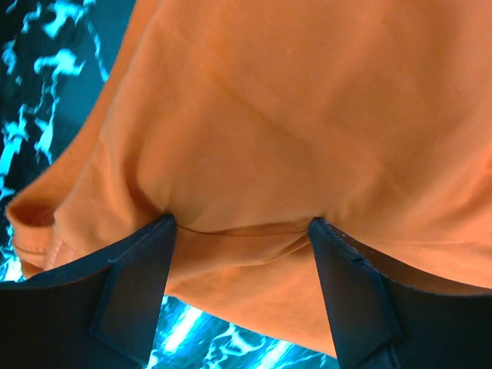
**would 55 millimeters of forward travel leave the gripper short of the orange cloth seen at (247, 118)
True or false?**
False

